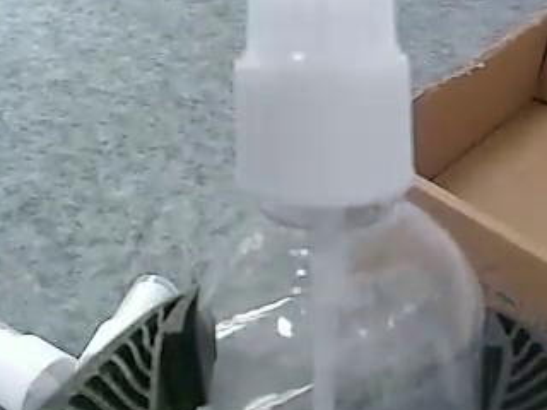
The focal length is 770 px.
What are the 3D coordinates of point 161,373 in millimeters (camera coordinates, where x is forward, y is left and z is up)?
(112, 16, -24)

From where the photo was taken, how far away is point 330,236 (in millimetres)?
110

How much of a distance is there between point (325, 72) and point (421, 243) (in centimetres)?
3.2

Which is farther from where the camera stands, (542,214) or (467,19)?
(467,19)

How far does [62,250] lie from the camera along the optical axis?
0.992ft

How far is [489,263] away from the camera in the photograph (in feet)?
0.801

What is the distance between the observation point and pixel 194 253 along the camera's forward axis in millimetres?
301

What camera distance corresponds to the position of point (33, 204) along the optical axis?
0.321m

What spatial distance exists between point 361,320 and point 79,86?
0.304m

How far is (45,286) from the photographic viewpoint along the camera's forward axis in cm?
29.0

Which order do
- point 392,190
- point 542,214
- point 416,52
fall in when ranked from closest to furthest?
1. point 392,190
2. point 542,214
3. point 416,52

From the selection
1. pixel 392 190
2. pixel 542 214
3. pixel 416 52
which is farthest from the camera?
pixel 416 52

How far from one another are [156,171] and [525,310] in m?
0.168

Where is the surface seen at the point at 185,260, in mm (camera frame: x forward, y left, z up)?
(298, 33, -21)

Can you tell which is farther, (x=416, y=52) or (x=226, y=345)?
(x=416, y=52)

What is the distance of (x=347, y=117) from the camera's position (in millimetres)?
103

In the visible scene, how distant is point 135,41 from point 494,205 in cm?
21.3

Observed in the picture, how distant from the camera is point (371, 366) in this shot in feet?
0.363

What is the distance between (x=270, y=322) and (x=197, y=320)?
14 millimetres

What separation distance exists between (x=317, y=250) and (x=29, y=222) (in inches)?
8.95

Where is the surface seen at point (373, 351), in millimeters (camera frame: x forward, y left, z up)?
(110, -14, -21)

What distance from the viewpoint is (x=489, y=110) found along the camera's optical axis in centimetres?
34.4
